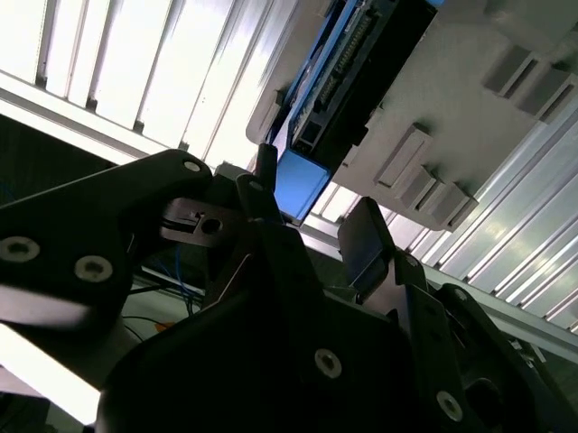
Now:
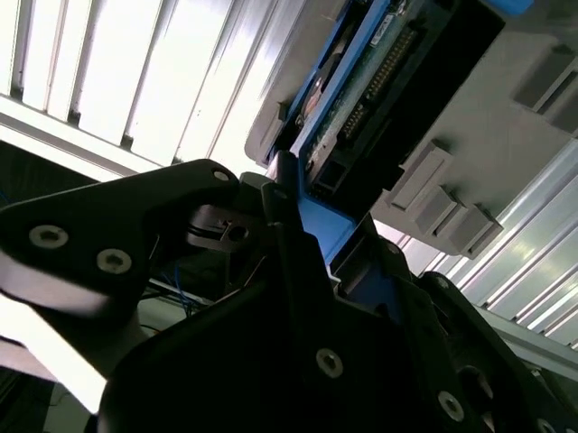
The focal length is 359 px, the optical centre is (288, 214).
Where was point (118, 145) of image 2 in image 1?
[131, 129]
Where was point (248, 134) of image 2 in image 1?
[249, 118]
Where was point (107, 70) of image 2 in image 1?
[122, 62]
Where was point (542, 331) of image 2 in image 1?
[519, 304]
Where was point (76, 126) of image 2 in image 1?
[93, 112]
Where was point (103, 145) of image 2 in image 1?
[117, 129]
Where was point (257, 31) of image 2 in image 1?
[256, 26]
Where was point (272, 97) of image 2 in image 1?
[270, 86]
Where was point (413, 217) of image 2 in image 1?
[398, 195]
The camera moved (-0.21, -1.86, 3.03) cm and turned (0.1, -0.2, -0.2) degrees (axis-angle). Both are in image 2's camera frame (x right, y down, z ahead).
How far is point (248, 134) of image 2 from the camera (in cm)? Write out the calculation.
Match in image 1: (249, 118)
Lens distortion: small
Without the rotation = (249, 118) rotated by (-0.1, 0.2, 0.2) degrees = (251, 119)
Shift in y = 119 − 134 = -15 px
Pixels from centre = 119 − 214 = -95 px
Depth = (focal length × move down − pixels from centre × move ahead) / shift = (359 × (-1.86) − (-95) × 3.03) / (-15) = (-667.74 − (-287.85)) / (-15) = -379.89 / (-15) = 25.3 cm
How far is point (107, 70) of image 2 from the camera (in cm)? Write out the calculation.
Match in image 1: (122, 62)
Lens distortion: small
Without the rotation = (122, 62) rotated by (-0.1, 0.2, 0.2) degrees = (124, 62)
Shift in x = 124 − 107 = 17 px
Pixels from centre = 124 − 288 = -164 px
Depth = (focal length × move right − pixels from centre × move ahead) / shift = (359 × (-0.21) − (-164) × 3.03) / 17 = (-75.39 − (-496.92)) / 17 = 421.53 / 17 = 24.8 cm
